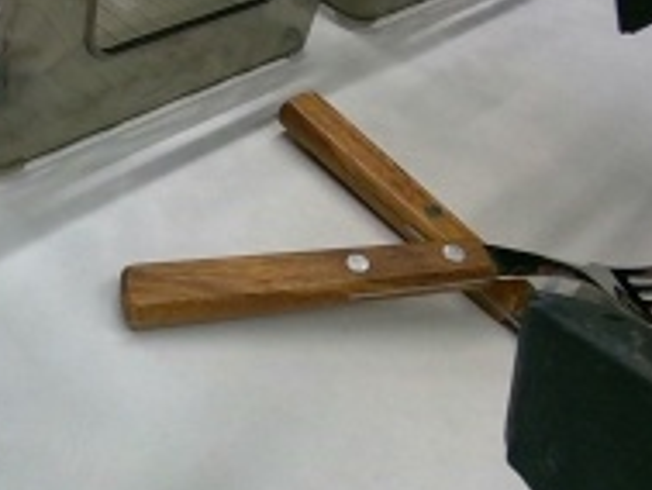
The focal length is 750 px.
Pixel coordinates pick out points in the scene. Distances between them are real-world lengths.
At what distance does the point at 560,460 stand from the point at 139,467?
0.10 m

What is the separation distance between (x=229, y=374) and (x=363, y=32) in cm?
19.3

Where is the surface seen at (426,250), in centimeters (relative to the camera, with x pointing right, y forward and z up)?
(2.6, 21.0, -0.2)

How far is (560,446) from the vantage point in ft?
0.31

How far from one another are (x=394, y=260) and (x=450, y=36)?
176 mm

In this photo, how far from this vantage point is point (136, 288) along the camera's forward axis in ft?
0.59

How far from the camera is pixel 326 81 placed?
295 mm

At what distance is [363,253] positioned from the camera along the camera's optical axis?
0.20m

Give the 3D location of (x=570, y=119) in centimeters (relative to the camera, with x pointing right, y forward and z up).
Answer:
(9.5, 32.6, 5.0)

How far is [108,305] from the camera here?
0.19m

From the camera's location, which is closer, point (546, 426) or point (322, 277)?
point (546, 426)

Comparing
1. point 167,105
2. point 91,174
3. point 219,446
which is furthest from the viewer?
point 167,105

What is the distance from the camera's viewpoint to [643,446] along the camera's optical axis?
0.269ft

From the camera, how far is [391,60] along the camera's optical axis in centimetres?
32.0

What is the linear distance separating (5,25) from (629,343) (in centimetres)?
15.4

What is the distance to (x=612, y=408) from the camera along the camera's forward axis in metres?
0.09

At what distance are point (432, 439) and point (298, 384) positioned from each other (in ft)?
0.12

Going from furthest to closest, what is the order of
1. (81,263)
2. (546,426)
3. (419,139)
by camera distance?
(419,139) > (81,263) > (546,426)

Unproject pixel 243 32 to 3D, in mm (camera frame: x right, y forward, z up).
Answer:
(-29, 258, 72)

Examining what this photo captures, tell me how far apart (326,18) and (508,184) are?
111 mm

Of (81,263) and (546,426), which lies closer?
(546,426)

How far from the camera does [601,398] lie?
87 mm

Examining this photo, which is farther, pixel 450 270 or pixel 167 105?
pixel 167 105
